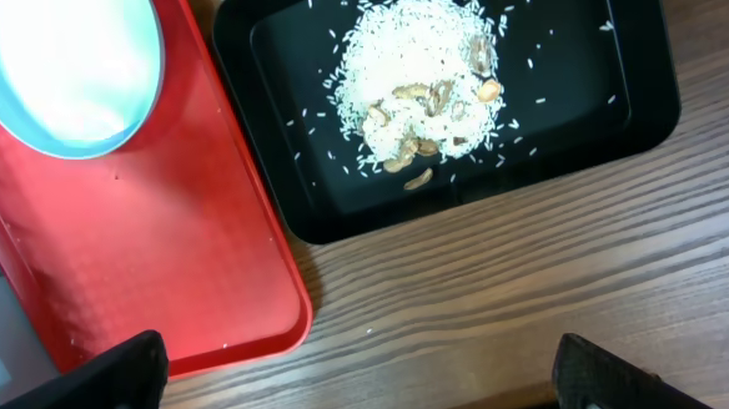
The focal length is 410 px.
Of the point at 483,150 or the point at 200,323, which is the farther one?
the point at 200,323

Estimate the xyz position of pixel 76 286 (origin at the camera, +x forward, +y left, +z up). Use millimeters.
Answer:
(401, 290, -82)

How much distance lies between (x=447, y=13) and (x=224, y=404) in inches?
16.49

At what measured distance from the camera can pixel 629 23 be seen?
0.260 metres

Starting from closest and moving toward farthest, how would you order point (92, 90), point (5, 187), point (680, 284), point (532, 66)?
point (532, 66) < point (680, 284) < point (92, 90) < point (5, 187)

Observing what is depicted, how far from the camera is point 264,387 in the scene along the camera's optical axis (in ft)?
1.314

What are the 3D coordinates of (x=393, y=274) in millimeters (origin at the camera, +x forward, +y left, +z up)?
(347, -25, -60)

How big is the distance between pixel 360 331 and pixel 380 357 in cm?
3.1

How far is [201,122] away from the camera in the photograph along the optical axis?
0.336 m

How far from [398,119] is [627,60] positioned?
0.159 meters

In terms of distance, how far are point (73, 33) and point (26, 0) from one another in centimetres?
4.5

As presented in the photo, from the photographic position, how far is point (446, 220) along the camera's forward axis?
1.073ft

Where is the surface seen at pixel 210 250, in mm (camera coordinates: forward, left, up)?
(366, 140, -41)

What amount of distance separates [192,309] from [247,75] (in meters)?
0.229

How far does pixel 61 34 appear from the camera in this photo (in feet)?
1.083

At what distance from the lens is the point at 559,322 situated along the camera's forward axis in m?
0.334

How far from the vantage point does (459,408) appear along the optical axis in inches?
14.60

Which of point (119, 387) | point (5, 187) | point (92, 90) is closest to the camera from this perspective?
point (119, 387)

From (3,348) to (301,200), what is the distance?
33.3 cm

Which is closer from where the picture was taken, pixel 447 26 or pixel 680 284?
pixel 447 26

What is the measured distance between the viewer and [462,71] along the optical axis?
0.291m

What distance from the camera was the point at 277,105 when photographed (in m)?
0.322
